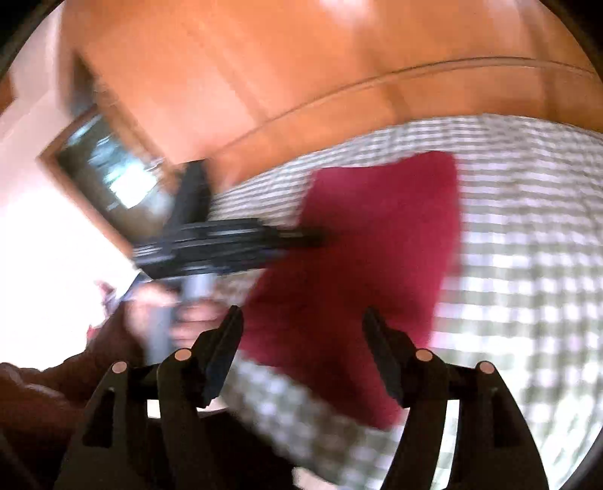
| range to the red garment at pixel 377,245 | 9.7 in. |
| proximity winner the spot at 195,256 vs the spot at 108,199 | The spot at 195,256. |
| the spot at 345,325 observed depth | 8.3 in. |
